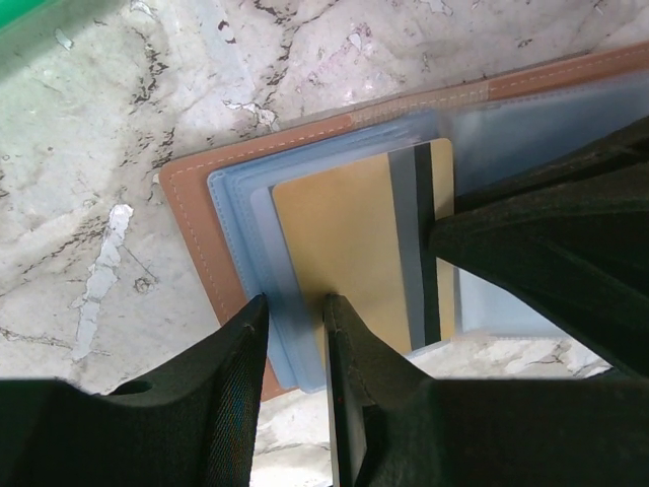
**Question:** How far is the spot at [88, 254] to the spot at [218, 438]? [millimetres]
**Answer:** The direct distance between the spot at [88, 254] and the spot at [218, 438] works out to 94 mm.

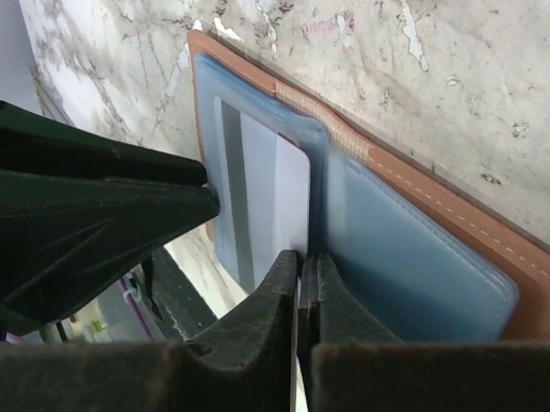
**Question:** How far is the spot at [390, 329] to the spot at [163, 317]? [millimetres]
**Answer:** The direct distance between the spot at [390, 329] and the spot at [163, 317] works out to 317 mm.

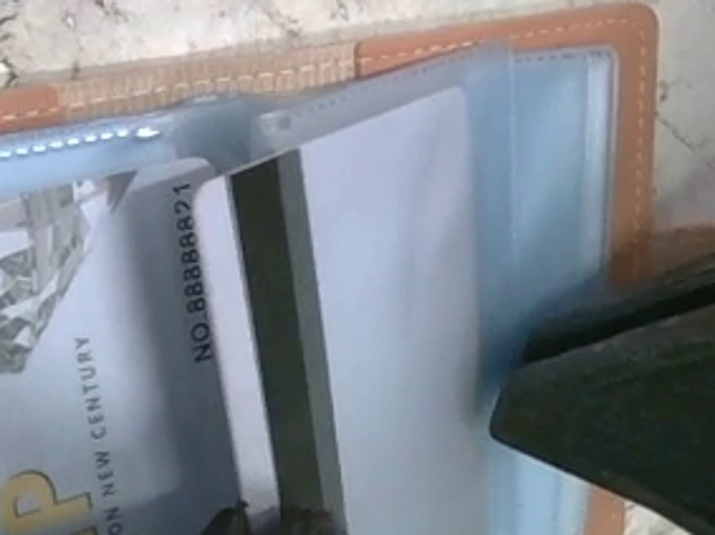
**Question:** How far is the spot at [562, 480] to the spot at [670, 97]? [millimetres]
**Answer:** The direct distance between the spot at [562, 480] and the spot at [670, 97] works out to 71 mm.

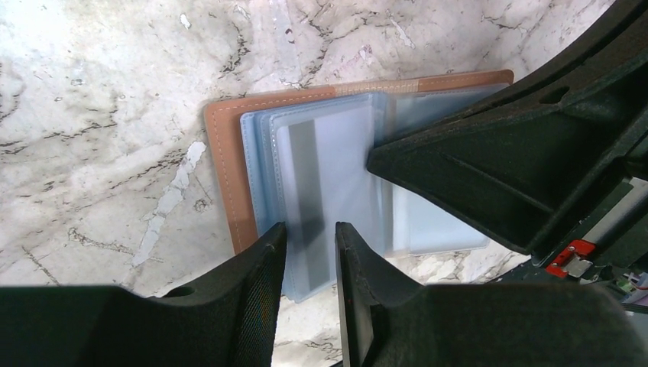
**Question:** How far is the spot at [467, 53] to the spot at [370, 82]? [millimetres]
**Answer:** The direct distance between the spot at [467, 53] and the spot at [370, 82] works out to 61 mm.

